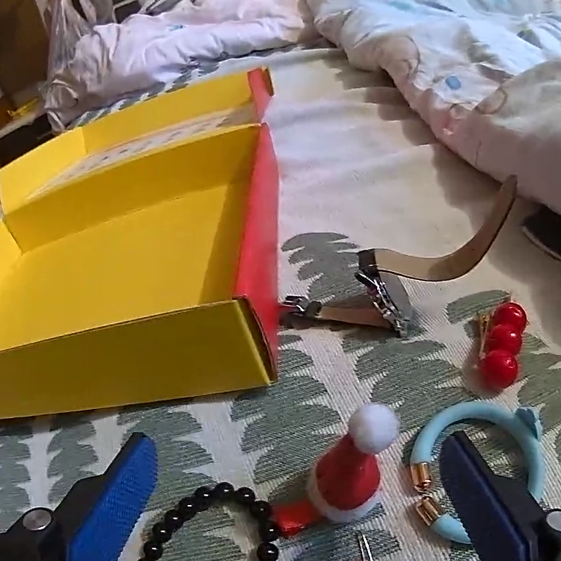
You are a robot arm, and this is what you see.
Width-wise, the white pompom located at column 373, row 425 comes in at 0.014 m.
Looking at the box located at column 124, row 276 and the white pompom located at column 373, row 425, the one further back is the box.
